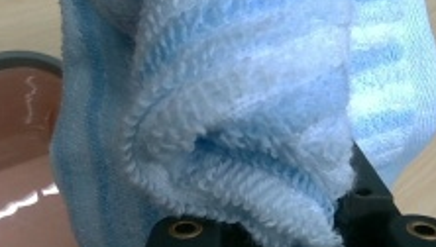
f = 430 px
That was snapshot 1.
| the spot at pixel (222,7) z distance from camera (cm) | 8.0 |
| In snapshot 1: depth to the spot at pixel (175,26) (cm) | 8.0 |
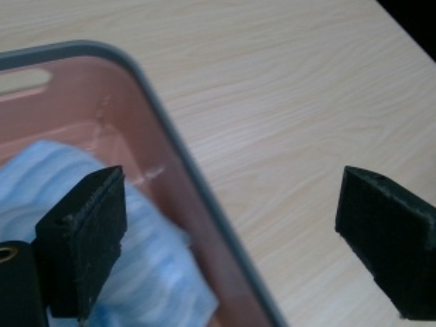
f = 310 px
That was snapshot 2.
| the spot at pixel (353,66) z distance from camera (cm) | 45.6 |
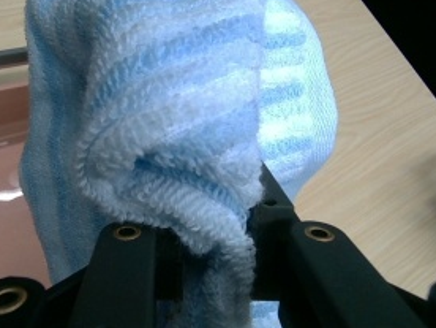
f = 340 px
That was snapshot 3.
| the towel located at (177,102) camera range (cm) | 7.5 |
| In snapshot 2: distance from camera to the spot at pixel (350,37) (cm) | 48.9 |
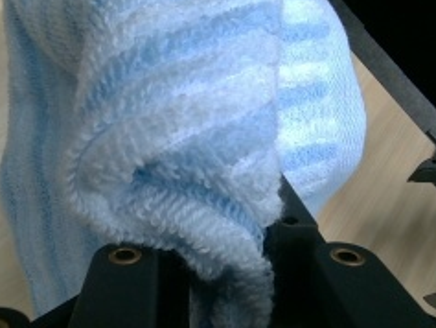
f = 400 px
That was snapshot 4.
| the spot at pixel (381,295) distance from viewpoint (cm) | 6.5 |
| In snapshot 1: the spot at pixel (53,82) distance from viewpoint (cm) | 25.4 |
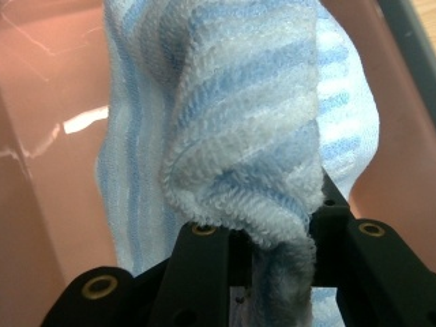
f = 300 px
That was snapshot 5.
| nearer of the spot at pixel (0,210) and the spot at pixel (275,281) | spot at pixel (275,281) |
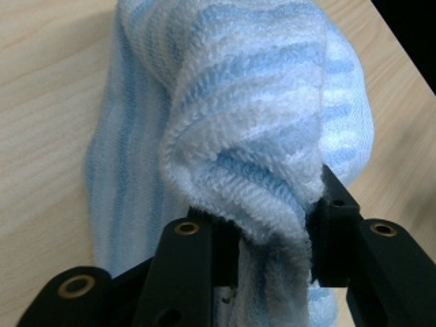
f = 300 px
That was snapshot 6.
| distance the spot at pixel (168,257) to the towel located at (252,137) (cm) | 3.5 |
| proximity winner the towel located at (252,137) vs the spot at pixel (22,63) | towel located at (252,137) |
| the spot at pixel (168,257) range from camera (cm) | 6.3 |
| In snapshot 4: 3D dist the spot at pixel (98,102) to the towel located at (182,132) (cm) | 1.8 |
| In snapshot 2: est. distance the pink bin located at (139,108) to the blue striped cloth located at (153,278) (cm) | 12.2 |
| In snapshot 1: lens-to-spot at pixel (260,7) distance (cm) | 8.1 |
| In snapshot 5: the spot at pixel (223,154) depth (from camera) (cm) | 7.5 |
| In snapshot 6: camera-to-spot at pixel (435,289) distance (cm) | 5.0 |
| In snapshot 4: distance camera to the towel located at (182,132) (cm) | 7.4 |
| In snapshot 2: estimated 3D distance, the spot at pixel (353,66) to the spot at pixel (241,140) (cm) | 24.5 |
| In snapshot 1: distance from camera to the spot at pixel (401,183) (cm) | 38.4 |
